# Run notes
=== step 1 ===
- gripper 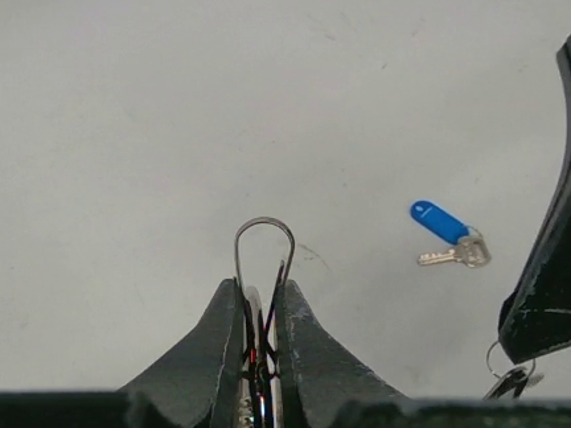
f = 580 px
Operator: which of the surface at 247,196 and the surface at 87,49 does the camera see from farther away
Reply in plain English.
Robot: That's the surface at 87,49.
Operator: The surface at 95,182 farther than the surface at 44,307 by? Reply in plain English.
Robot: The surface at 95,182 sits 7.0 cm further back.
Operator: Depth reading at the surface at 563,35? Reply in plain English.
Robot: Close to 59.4 cm.
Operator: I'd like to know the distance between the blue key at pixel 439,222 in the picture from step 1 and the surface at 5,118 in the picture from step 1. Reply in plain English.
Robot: Roughly 37.7 cm.
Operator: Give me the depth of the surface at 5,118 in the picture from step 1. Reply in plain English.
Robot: 49.5 cm from the camera.
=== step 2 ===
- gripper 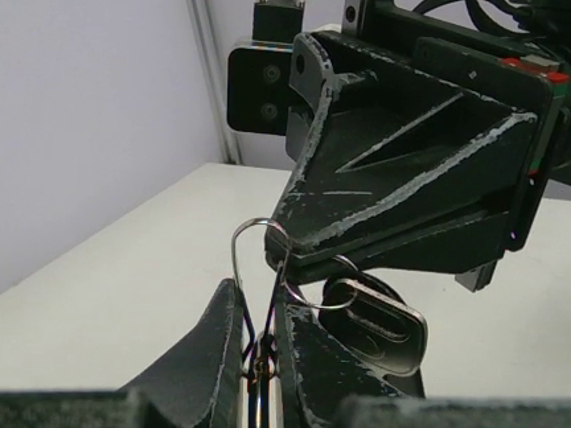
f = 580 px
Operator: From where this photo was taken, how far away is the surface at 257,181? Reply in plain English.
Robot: About 90.9 cm from the camera.
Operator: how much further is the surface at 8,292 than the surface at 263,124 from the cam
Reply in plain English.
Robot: Around 46.2 cm deeper.
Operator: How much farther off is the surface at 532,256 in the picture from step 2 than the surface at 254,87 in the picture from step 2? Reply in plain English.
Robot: That's about 34.3 cm.
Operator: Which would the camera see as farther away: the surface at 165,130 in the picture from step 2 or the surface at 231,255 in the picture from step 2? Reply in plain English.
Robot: The surface at 165,130 in the picture from step 2.
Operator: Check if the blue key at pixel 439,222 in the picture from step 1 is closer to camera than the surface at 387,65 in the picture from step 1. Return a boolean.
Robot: true
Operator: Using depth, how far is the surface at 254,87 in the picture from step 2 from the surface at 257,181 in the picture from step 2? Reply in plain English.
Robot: Just about 64.3 cm.
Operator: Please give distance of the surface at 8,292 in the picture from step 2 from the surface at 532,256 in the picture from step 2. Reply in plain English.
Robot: Roughly 63.7 cm in a straight line.
